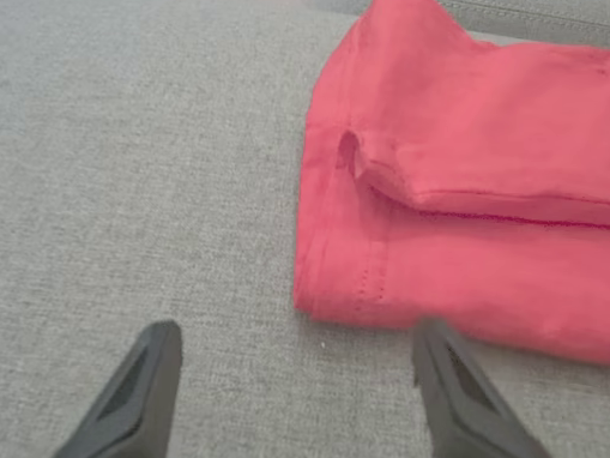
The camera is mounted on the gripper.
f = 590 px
Q1. I need to know: is the surface at [332, 349] nearer the camera than the surface at [138, 371] is?
A1. No.

Q2. Work out how far the surface at [254, 380] is from the camera's viewpoint. No need to be exact.
A2. 147mm.

Q3. Range to the surface at [313, 229]? No need to be exact.
A3. 176mm.

Q4. What depth does the camera see the surface at [538, 311] at? No need to be exact.
A4. 157mm.

